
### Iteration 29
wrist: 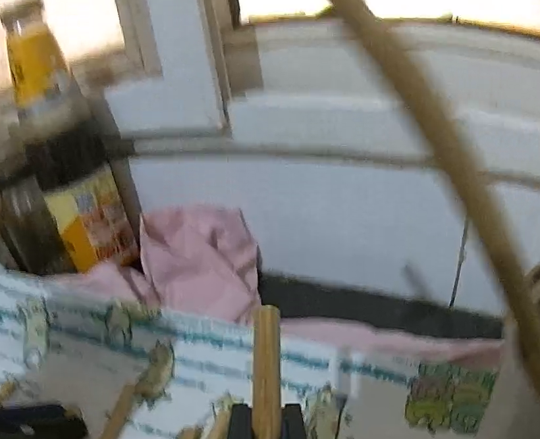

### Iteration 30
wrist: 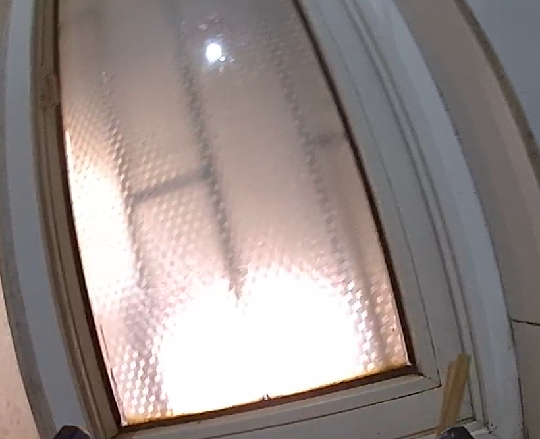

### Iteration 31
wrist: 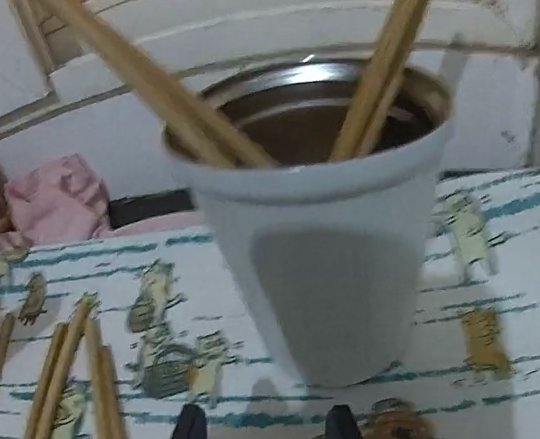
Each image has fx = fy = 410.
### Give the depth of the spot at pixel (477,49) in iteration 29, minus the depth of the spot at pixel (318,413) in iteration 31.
75 millimetres

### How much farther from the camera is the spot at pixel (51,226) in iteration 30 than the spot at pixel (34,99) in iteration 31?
68 millimetres

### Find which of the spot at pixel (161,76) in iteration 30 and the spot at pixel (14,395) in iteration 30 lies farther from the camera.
The spot at pixel (161,76) in iteration 30

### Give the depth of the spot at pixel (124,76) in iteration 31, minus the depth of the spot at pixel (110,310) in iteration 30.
-291 millimetres

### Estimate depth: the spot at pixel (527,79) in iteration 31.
230 millimetres

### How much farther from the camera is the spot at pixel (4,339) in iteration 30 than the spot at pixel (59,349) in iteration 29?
118 millimetres

